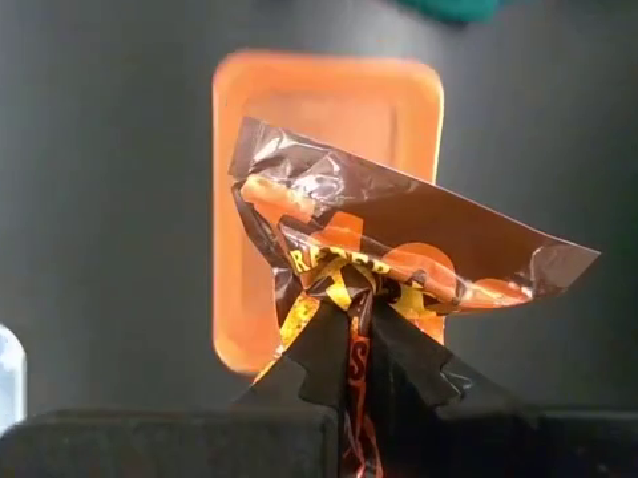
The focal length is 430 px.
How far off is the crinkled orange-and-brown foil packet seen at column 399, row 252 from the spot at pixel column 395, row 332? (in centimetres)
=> Approximately 1.8 cm.
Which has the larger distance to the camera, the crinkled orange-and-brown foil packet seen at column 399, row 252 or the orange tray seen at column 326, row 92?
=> The orange tray.
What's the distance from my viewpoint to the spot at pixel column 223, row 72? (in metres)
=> 0.232 m, roughly.
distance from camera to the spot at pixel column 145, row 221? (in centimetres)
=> Maybe 31.1 cm.
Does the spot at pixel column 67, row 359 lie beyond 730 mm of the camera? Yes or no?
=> No
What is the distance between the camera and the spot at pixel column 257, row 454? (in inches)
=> Close to 1.4 in.
